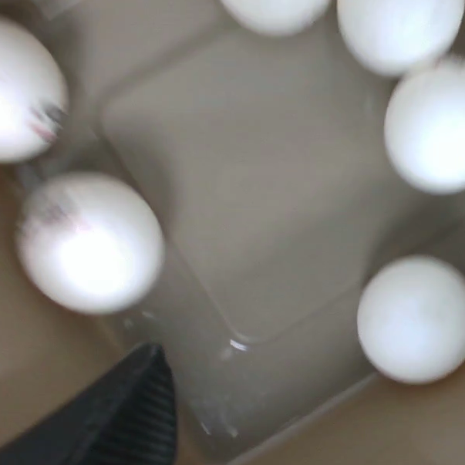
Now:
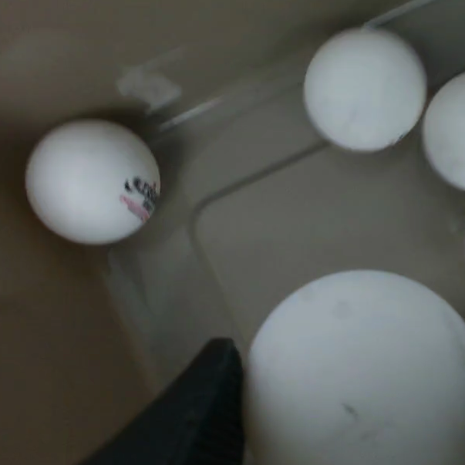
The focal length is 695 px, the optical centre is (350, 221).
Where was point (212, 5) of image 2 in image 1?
out of view
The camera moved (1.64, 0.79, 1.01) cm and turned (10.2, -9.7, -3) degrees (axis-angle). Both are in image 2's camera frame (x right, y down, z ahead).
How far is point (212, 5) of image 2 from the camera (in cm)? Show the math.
Match in image 1: out of view, so can't triangulate
Depth ≈ 21.4 cm
